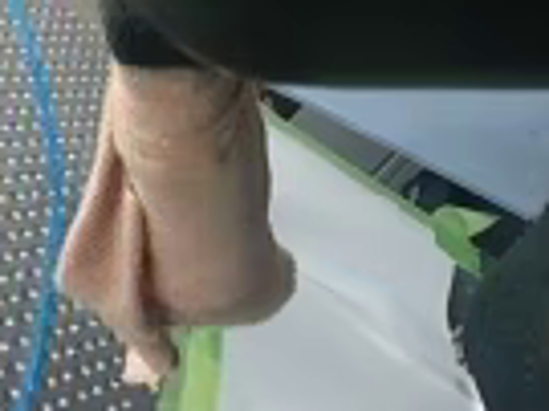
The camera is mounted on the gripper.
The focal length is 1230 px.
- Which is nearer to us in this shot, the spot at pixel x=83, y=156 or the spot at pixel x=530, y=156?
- the spot at pixel x=83, y=156
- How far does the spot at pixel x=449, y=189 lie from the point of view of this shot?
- about 47.8 in
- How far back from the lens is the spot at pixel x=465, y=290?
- about 45.6 in
